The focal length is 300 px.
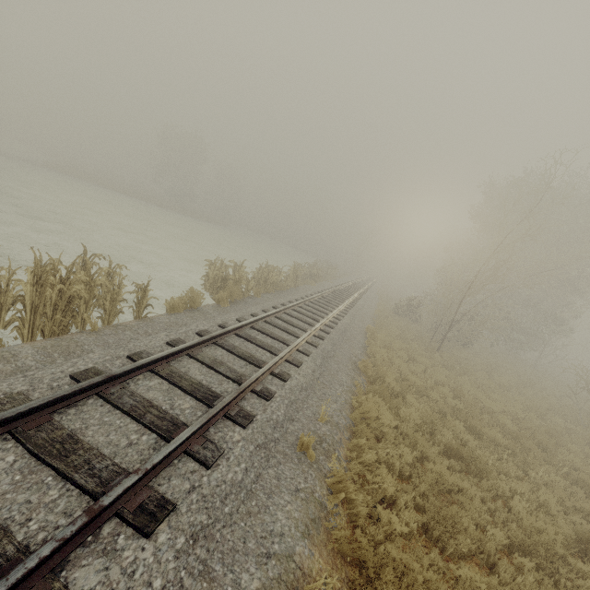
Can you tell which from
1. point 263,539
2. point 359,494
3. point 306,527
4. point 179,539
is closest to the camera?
point 179,539

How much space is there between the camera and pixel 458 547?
15.2 feet

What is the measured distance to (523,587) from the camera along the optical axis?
13.6 ft

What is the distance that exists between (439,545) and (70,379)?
6112mm

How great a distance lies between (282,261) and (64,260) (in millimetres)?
26984

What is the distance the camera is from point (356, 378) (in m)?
9.02

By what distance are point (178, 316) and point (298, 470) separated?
5341mm

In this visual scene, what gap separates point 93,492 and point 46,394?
174 cm

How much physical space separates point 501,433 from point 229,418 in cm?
905

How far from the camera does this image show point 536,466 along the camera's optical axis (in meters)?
8.34

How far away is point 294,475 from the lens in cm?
437

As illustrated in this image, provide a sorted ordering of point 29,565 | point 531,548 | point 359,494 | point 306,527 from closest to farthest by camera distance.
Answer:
point 29,565 < point 306,527 < point 359,494 < point 531,548

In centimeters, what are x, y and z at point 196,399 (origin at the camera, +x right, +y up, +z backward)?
(-163, -173, -489)

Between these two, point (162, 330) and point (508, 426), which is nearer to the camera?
point (162, 330)

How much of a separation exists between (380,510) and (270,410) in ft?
7.47

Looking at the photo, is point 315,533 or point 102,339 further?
point 102,339

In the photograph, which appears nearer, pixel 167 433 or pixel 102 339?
pixel 167 433

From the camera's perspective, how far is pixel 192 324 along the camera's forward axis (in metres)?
7.80

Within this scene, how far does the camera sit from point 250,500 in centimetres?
373

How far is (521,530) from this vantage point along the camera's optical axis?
521 centimetres

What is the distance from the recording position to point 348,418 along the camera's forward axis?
21.9 ft

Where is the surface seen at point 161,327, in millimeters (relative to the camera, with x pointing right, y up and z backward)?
(-3223, -792, -7137)
